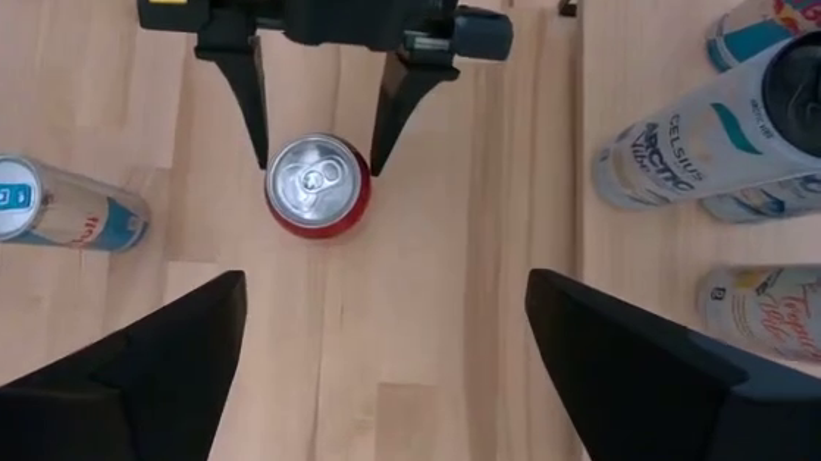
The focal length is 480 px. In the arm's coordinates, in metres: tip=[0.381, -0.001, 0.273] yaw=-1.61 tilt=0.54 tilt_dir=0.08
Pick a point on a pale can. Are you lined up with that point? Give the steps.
Pale can: at (757, 300)
Where the gripper would land: (384, 291)
Error right in the picture ≈ 0.216 m
Error up in the picture ≈ -0.005 m
Picture right, in the arm's axes = (cos(yaw), sin(yaw)) = (cos(-1.61), sin(-1.61)) = (-0.039, -0.999)
Picture up, in the arm's axes = (-sin(yaw), cos(yaw)) = (0.999, -0.039)
Move = error right · picture right + error up · picture up = 0.216 · (-0.039, -0.999) + (-0.005) · (0.999, -0.039) = (-0.013, -0.216) m
New position = tip + move = (0.381, -0.001) + (-0.013, -0.216) = (0.368, -0.217) m
Distance to move = √((-0.013)² + (-0.216)²) = 0.216 m
Lined up (within 0.02 m)? 0.216 ≥ 0.02, so no
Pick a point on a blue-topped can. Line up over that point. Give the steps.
Blue-topped can: at (780, 12)
Where the gripper would land: (384, 291)
Error right in the picture ≈ 0.238 m
Error up in the picture ≈ 0.165 m
Picture right, in the arm's axes = (cos(yaw), sin(yaw)) = (cos(-1.61), sin(-1.61)) = (-0.039, -0.999)
Picture up, in the arm's axes = (-sin(yaw), cos(yaw)) = (0.999, -0.039)
Move = error right · picture right + error up · picture up = 0.238 · (-0.039, -0.999) + 0.165 · (0.999, -0.039) = (0.156, -0.244) m
New position = tip + move = (0.381, -0.001) + (0.156, -0.244) = (0.537, -0.245) m
Distance to move = √(0.156² + (-0.244)²) = 0.290 m
Lined up already (within 0.02 m)? 0.290 ≥ 0.02, so no
